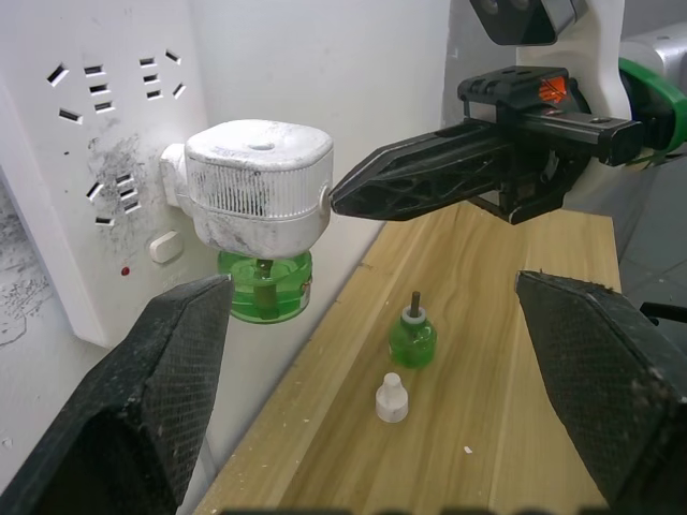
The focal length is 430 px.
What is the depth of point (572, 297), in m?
0.078
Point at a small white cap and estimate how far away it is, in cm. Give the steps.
Position in the image: (392, 396)
Edge pixels: (376, 398), (407, 398)
Apparent span = 407 − 376 = 31 px
Actual span ≈ 2.5 cm
Distance from the camera = focal length × actual span / apparent span = 430 × 2.5 / 31 = 34.7 cm
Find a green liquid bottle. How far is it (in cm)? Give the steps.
Position in the image: (413, 333)
Edge pixels: (391, 329), (435, 329)
Apparent span = 435 − 391 = 44 px
Actual span ≈ 4.0 cm
Distance from the camera = focal length × actual span / apparent span = 430 × 4.0 / 44 = 39.1 cm
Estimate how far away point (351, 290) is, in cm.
49.3
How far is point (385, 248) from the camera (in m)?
0.557
